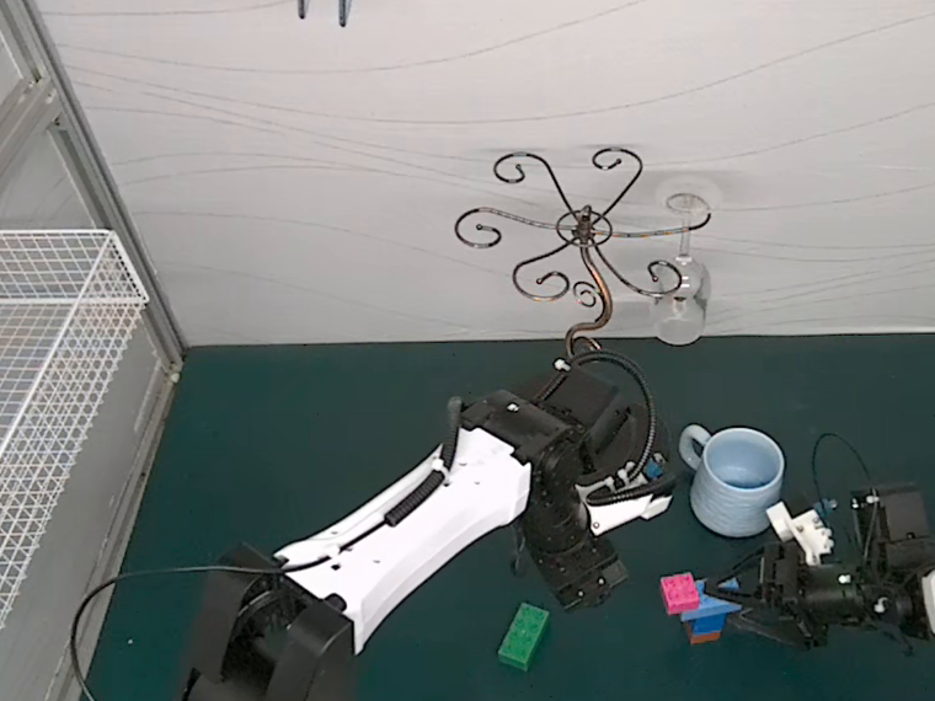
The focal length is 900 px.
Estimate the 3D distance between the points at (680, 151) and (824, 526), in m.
0.434
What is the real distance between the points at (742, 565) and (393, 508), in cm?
43.6
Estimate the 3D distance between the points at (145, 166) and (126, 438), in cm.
35.5
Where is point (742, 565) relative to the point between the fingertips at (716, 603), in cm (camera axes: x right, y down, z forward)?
1.8, -4.6, -4.5
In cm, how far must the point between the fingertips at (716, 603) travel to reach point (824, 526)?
13.7
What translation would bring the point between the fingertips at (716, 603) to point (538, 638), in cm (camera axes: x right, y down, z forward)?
-18.5, 4.1, 1.8
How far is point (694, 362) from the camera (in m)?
1.042
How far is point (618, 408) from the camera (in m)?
0.742
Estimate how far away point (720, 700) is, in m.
0.925
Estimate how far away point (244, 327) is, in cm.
124.2
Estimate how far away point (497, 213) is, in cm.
92.2
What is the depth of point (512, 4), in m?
0.904
